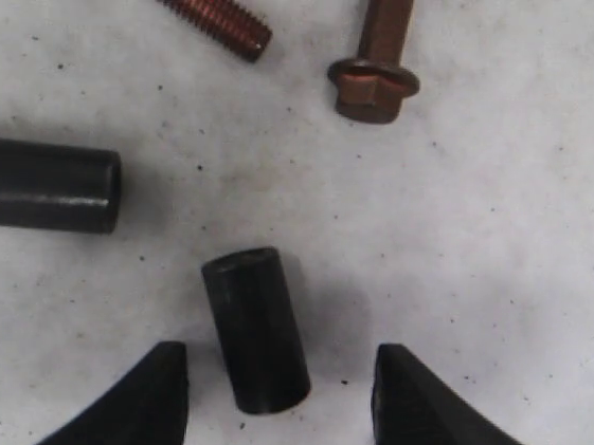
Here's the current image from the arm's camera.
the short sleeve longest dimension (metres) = 0.036
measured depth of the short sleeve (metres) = 0.112
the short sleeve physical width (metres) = 0.017
